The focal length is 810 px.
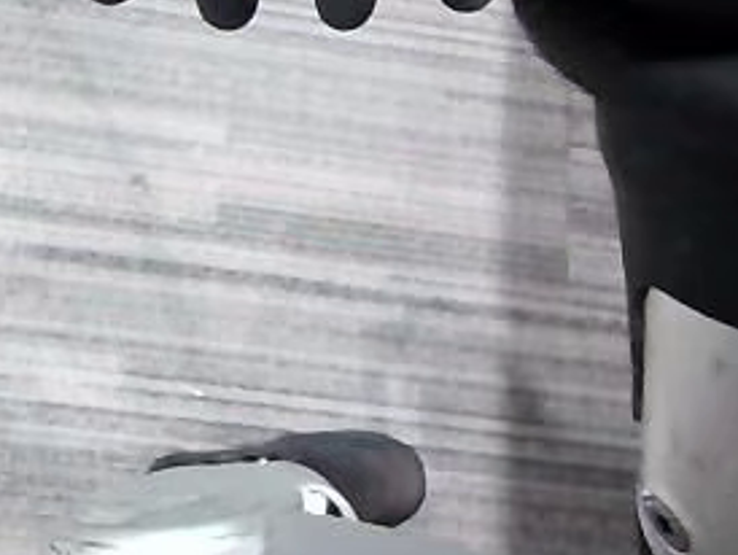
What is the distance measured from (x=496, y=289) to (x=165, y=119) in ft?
0.912

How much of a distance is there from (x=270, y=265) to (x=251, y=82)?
0.145 metres

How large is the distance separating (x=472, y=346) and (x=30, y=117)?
36.6 cm

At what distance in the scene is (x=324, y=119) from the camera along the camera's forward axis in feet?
2.021

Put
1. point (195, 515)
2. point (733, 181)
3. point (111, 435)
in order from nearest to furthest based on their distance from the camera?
point (733, 181)
point (195, 515)
point (111, 435)

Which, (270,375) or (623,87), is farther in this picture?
(270,375)

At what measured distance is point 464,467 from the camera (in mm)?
585

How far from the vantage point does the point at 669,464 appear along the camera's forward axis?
8.0cm

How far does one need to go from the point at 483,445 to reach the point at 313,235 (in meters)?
0.191

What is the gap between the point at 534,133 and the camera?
64.1cm

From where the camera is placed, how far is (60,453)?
1.774 feet

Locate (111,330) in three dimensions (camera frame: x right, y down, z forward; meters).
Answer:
(-0.180, 0.036, 0.561)

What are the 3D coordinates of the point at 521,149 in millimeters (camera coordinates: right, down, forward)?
(117, -101, 637)

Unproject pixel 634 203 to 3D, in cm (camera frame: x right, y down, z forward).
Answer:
(2.1, -0.6, 6.6)

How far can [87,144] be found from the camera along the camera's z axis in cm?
58.3

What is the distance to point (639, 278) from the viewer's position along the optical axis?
0.231ft

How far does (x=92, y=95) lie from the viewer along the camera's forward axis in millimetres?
590

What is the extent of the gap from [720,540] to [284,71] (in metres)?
0.576

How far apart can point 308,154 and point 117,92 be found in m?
0.152

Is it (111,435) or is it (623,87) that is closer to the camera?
(623,87)

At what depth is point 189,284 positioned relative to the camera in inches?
22.67

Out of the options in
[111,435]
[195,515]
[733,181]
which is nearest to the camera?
[733,181]

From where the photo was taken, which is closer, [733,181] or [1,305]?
[733,181]
